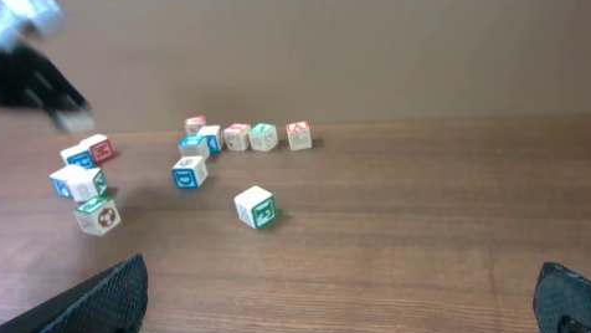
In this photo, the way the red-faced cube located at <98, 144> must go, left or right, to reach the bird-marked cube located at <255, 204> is right.
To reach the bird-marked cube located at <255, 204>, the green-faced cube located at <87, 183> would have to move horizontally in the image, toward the right.
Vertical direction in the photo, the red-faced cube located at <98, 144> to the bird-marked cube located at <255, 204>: down.
